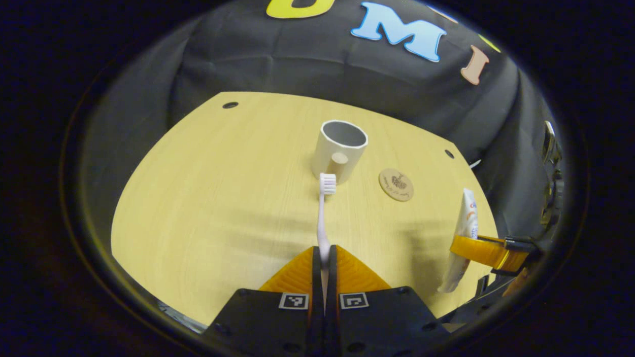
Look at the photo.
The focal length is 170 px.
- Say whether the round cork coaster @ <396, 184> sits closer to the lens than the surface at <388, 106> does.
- yes
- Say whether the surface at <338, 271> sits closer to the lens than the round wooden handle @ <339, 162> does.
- yes
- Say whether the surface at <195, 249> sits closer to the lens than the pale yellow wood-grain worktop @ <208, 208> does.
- yes
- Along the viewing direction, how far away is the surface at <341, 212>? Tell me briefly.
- From the lens, the surface at <341, 212> is about 0.260m away.
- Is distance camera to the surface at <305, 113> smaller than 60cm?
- yes
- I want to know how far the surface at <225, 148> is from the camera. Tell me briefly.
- The surface at <225, 148> sits 0.314m from the camera.
